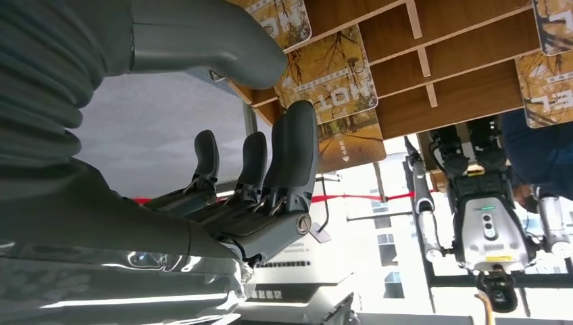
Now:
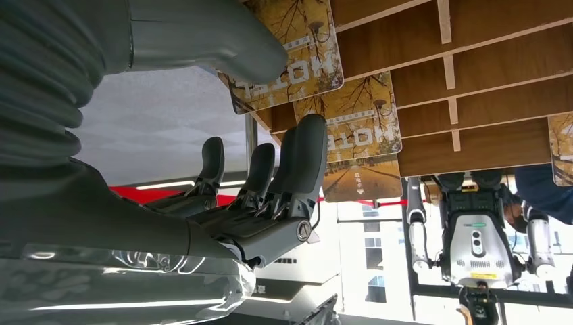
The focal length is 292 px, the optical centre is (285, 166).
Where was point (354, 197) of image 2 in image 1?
[341, 166]
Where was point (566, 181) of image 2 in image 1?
[539, 122]
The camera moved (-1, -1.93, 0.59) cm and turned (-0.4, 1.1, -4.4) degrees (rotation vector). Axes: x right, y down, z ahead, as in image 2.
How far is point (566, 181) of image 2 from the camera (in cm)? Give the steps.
Match in image 1: (539, 122)
Lens distortion: small
Corrected for the turn = (539, 122) rotated by (0.4, -1.1, 4.4) degrees = (532, 140)
Disparity in y = 140 − 181 = -41 px
Pixels from centre = 140 − 166 = -26 px
Depth = (focal length × move down − pixels from centre × move ahead) / disparity = (292 × (-1.93) − (-26) × 0.59) / (-41) = (-563.56 − (-15.34)) / (-41) = -548.22 / (-41) = 13.4 cm
